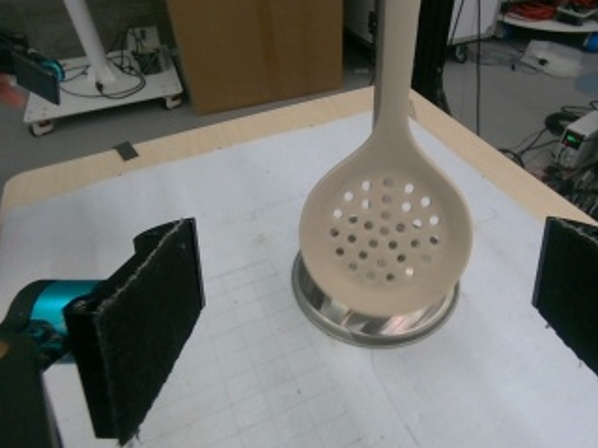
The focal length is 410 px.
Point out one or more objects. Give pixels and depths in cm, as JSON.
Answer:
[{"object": "spoon", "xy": [387, 236], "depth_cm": 25.1}]

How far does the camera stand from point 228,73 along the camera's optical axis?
1.87m

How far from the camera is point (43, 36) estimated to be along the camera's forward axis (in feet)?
7.36

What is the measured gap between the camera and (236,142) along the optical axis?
1.859ft

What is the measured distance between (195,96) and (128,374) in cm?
197.9

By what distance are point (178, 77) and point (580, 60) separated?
216.0cm

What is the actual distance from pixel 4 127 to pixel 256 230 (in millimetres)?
2066

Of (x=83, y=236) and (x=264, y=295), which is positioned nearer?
(x=264, y=295)

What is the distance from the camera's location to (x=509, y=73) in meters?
2.08

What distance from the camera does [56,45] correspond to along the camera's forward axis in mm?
2282

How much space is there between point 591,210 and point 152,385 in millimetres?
1527

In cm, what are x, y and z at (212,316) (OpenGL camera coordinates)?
(-7.2, -7.7, -34.4)

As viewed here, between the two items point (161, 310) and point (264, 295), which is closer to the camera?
point (161, 310)

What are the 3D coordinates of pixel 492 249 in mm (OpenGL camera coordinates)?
(184, -24, -373)

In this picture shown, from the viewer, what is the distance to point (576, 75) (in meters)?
2.02

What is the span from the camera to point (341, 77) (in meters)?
2.03

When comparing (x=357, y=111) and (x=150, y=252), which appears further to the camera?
(x=357, y=111)

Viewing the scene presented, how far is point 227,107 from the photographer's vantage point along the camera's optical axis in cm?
197.5
